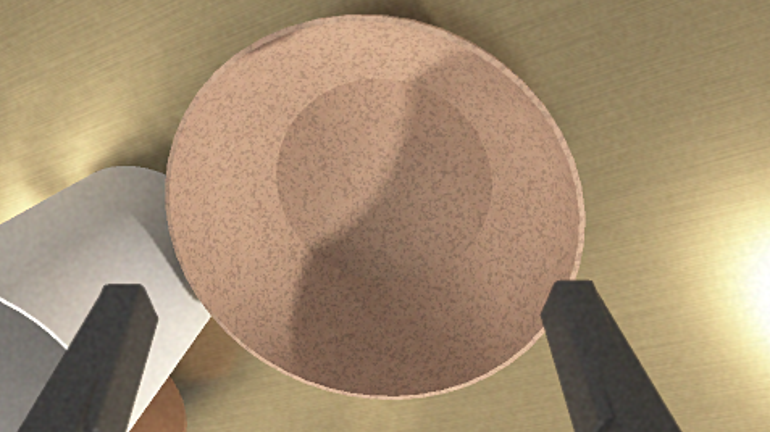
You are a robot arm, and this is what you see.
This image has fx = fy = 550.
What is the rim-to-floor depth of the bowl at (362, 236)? about 0.04 m
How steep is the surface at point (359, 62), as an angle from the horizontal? about 41°
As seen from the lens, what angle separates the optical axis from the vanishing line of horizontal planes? about 64°
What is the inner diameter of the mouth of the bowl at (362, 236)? about 0.12 m
